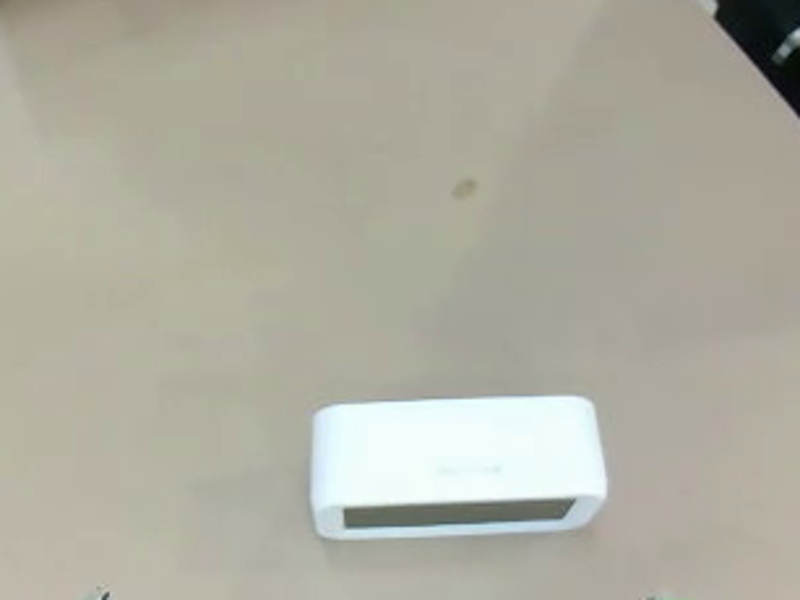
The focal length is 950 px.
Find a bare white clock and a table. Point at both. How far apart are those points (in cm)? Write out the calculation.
Bare white clock: at (457, 468), depth ≈ 41.3 cm
Table: at (173, 178), depth ≈ 57.4 cm
Offset across the image ≈ 22.0 cm
Depth offset = 57.4 - 41.3 = 16.1 cm
Straight-line distance = √(offset across the image² + depth offset²) = √(22.0² + 16.1²) = 27.3 cm
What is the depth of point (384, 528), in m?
0.46
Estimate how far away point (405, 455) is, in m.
0.42
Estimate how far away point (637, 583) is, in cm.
45.8
